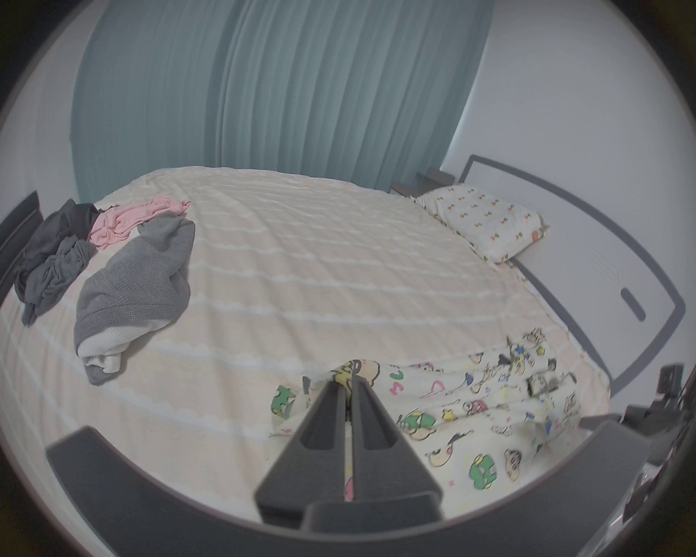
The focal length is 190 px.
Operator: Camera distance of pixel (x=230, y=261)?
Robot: ~31.0 cm.
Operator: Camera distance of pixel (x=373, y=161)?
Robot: ~128.5 cm.
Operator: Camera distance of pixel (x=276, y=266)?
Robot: ~33.0 cm.
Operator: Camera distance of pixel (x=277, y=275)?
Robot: ~31.4 cm.
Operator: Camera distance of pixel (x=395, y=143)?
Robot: ~122.2 cm.
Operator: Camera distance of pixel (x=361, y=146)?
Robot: ~118.3 cm.
